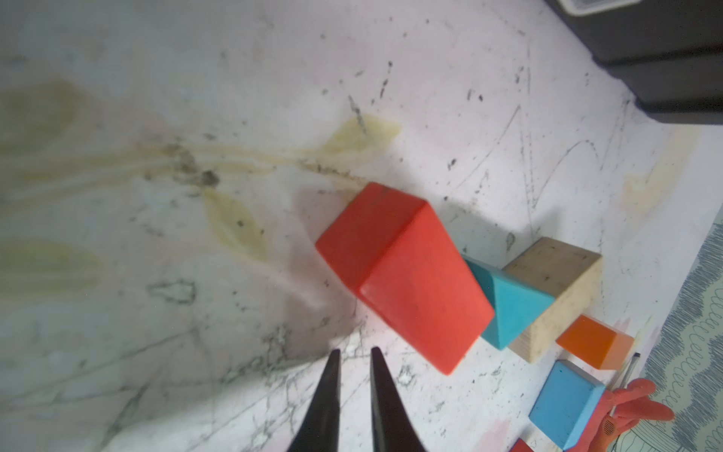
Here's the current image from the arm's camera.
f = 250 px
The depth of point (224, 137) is seven centimetres.
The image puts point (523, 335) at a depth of twelve centimetres.
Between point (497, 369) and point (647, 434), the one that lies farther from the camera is point (647, 434).
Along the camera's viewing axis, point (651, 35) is ten centimetres out.
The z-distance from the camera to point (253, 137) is seven centimetres.
